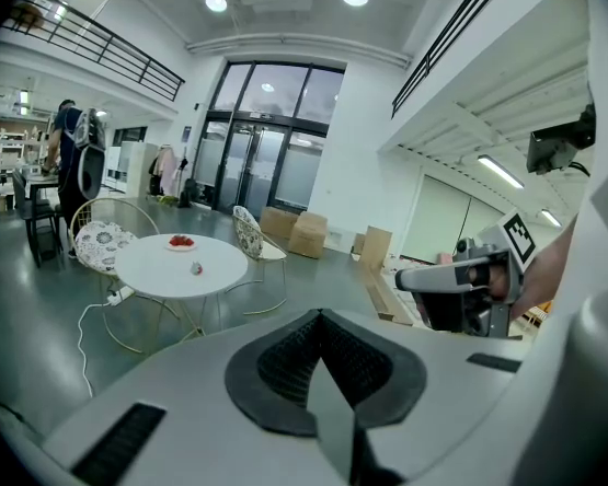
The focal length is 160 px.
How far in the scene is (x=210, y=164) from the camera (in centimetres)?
393.3

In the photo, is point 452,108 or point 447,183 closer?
point 452,108

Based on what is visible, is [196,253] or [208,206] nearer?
[196,253]

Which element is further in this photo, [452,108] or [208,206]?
[208,206]

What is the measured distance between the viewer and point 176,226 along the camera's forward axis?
8.676ft

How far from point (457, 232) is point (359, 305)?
3.917 metres

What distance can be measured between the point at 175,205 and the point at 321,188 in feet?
12.155

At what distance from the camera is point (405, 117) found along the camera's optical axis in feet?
5.662

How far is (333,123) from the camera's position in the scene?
3.108 metres

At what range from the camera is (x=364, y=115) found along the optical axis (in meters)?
2.954

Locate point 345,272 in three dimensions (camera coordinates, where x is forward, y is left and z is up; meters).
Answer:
(2.671, -0.682, -0.487)

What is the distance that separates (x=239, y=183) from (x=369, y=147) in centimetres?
328.7

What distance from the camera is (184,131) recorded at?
349.9 cm

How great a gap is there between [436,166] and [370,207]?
6.586 ft

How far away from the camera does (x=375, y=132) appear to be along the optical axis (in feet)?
9.933

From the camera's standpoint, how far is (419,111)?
1.369m

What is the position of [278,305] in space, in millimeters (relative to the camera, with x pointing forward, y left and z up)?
(1472, 232, -575)
